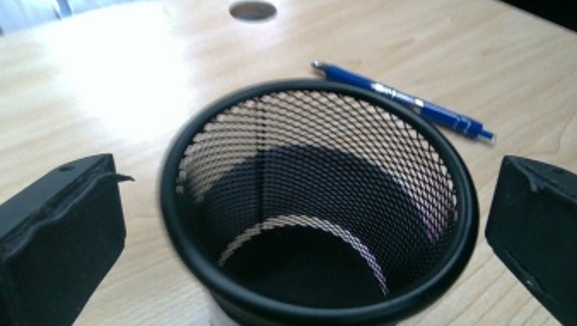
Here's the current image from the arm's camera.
Q: Along the viewing direction, how far away is the surface at [567, 75] in inches?
A: Roughly 12.8 inches
Q: Quick one: depth of the surface at [326, 36] in inches?
A: Roughly 14.0 inches
Q: Depth reading at the surface at [571, 144] in inches?
A: Roughly 10.5 inches
Q: Less than 30 inches between the lens and the surface at [483, 26]? Yes or no?
A: Yes
Q: Let me check the distance from the surface at [483, 26] to the surface at [149, 33]. In inches, please.
A: Roughly 13.2 inches
Q: What distance is the surface at [123, 267] from the camera at in inches?
A: Roughly 7.4 inches
Q: In this picture, how far from the camera is the surface at [419, 52] in inches?
A: Roughly 13.6 inches
Q: Find the depth of the surface at [149, 33]. In inches, please.
A: Roughly 13.8 inches
